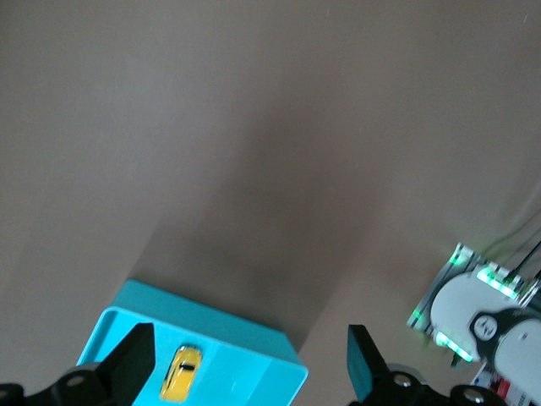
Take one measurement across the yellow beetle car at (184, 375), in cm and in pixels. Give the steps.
Physical size ≈ 4.6 cm
Edge pixels: (168, 369), (194, 379)
Size in the image = √((194 - 168)² + (379 - 369)²) = 28 px
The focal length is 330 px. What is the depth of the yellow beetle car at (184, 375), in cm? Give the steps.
Distance = focal length × physical size / size in the image = 330 × 4.6 / 28 = 54.2 cm
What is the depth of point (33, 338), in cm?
50.5
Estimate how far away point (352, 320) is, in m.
0.635
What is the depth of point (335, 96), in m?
0.514
